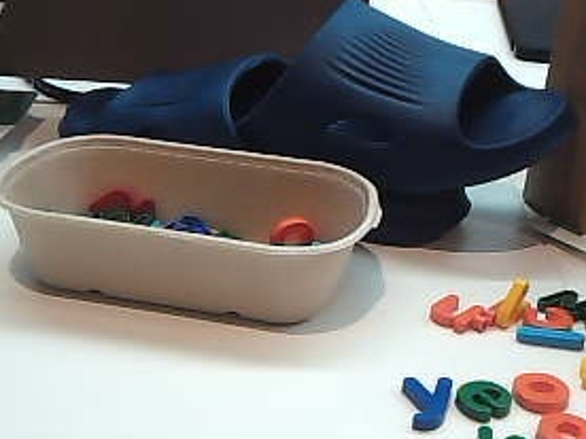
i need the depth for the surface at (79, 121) 62 cm.
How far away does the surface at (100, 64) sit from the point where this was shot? 74 cm.
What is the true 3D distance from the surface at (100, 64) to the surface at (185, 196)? 23 cm.
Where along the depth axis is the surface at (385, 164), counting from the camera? 53 cm.
